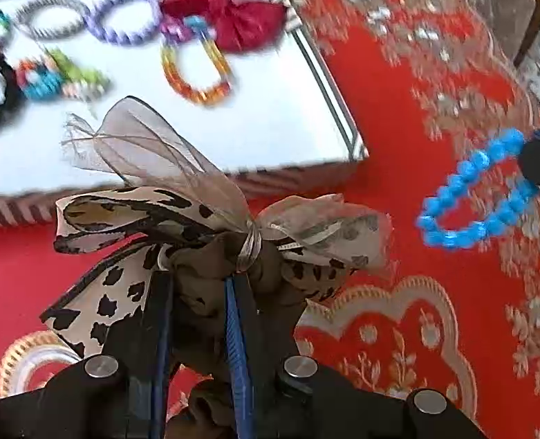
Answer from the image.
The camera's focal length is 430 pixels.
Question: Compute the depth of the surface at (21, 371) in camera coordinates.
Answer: I'd estimate 179 mm.

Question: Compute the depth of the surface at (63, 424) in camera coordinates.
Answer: I'd estimate 60 mm.

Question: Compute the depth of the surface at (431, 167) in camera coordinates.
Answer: I'd estimate 327 mm.

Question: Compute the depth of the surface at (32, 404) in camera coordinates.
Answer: I'd estimate 68 mm.

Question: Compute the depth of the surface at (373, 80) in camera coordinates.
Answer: I'd estimate 356 mm.

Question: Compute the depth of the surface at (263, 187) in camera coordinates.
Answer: I'd estimate 249 mm.

